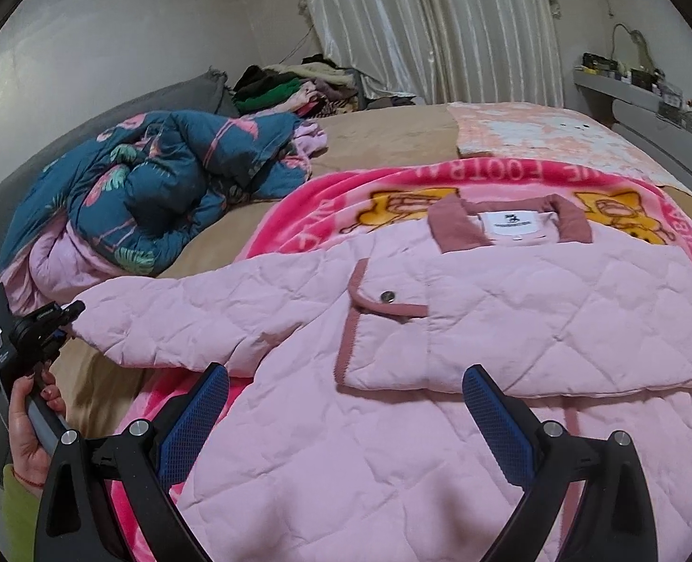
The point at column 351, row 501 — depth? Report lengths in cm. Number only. 15.7
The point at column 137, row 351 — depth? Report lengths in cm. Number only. 27.4
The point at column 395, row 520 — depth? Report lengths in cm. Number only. 14.0
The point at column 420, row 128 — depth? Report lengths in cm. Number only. 92.9
